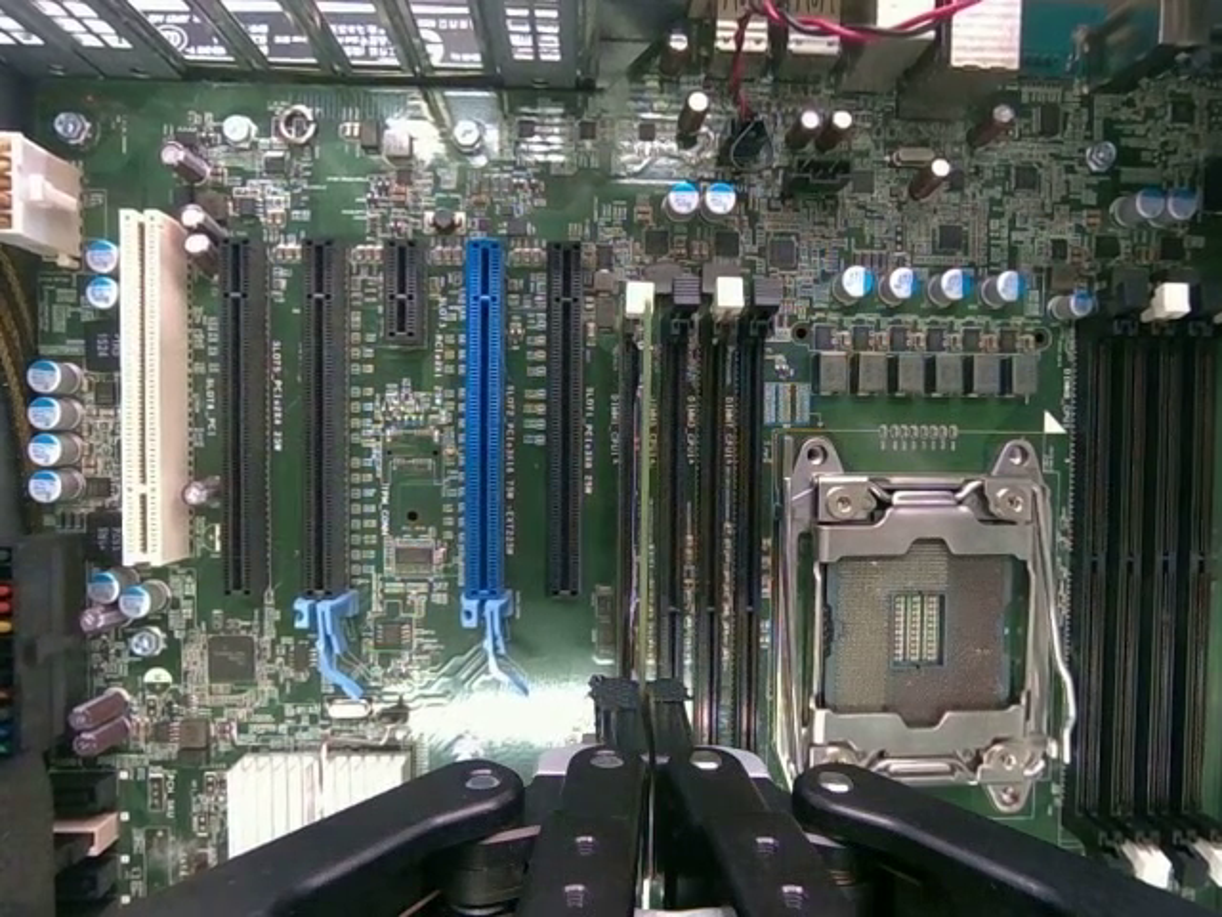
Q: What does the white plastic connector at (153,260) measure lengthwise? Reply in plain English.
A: Measured along its longest side, the white plastic connector at (153,260) is about 3.4 inches.
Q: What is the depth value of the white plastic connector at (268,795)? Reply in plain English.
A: The photo places the white plastic connector at (268,795) at a depth of 7.4 inches.
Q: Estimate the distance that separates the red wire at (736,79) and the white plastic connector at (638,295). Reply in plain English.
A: The distance separating the red wire at (736,79) and the white plastic connector at (638,295) is roughly 2.6 inches.
